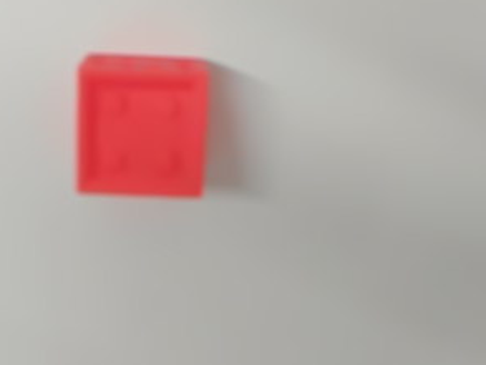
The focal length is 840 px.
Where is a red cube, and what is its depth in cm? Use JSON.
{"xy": [143, 105], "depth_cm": 34.7}
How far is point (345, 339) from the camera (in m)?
0.43
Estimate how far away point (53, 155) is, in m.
0.40
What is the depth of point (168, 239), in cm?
41.5
